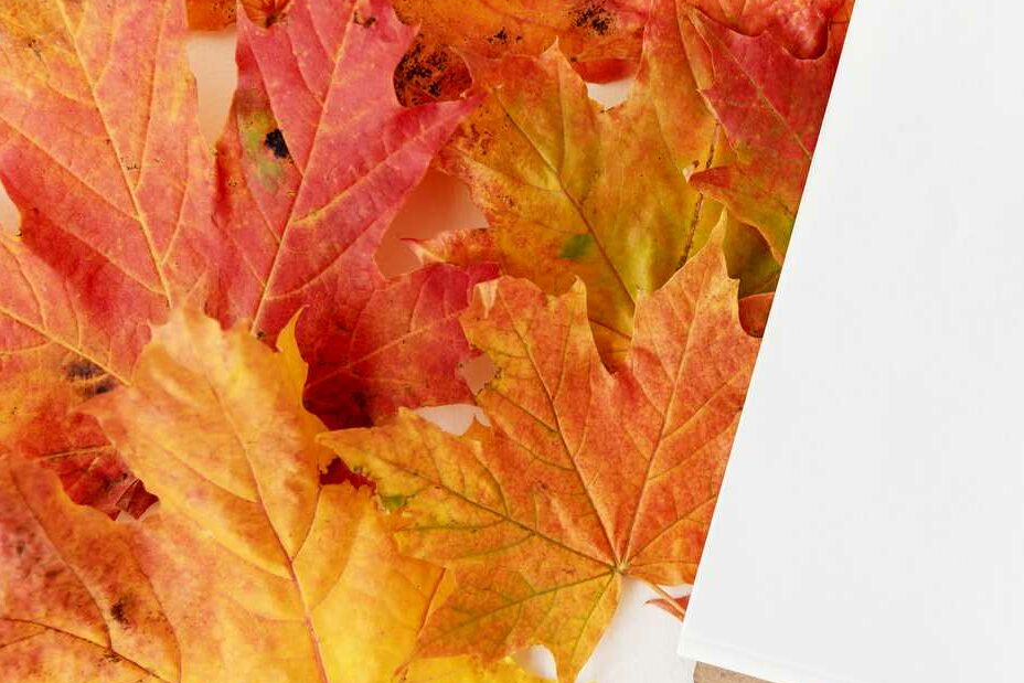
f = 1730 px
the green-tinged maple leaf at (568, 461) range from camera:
0.357 m
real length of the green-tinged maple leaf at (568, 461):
0.098 m
